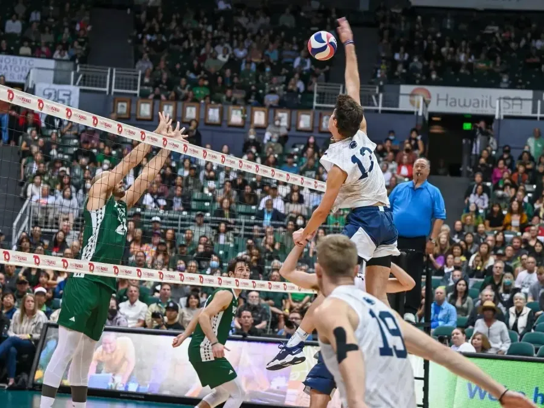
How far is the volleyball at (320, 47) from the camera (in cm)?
830.5
